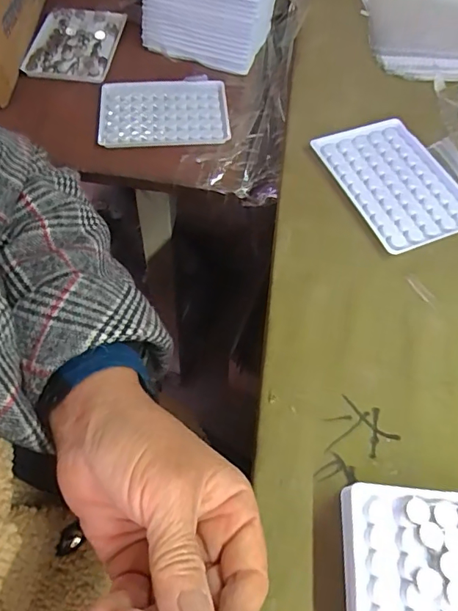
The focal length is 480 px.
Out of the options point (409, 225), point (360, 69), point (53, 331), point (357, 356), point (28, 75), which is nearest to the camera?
point (53, 331)

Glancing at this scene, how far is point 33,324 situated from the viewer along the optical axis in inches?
10.58

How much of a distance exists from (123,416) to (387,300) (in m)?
0.205

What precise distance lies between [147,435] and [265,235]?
81.2 centimetres

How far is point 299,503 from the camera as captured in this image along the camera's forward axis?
27.7 cm

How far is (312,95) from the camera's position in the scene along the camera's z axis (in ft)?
1.428

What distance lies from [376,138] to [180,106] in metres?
0.204

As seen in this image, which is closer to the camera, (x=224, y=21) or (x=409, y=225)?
(x=409, y=225)

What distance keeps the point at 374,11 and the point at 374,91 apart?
0.171 meters

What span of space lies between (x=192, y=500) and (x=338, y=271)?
0.671ft

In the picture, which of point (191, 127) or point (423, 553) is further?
point (191, 127)

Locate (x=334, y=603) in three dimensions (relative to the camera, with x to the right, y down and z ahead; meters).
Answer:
(0.054, 0.153, 0.258)

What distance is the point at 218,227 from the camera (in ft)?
3.405

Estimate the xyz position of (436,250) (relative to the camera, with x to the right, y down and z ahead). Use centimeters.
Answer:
(15.8, -4.2, 36.7)

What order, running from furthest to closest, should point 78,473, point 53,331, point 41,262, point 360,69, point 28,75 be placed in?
1. point 28,75
2. point 360,69
3. point 41,262
4. point 53,331
5. point 78,473

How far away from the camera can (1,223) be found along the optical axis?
1.015ft

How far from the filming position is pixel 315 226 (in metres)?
0.373

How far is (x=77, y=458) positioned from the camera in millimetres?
232

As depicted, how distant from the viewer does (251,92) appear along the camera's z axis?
0.511 metres

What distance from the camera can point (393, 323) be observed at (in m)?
0.336

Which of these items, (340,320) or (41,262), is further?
(340,320)

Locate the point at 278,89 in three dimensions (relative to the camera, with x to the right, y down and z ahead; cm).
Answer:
(5.1, -22.4, 49.0)

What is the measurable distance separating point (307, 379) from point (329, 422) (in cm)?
3.0
